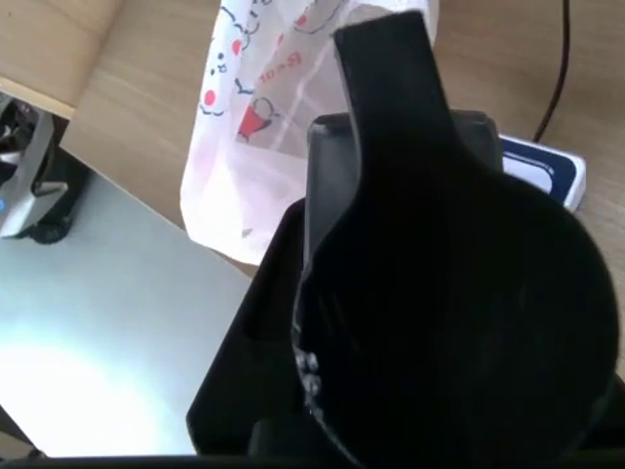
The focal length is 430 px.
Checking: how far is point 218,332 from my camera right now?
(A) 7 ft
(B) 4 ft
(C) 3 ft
B

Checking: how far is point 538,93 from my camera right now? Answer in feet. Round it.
1 ft

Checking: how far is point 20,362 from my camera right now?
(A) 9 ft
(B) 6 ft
B

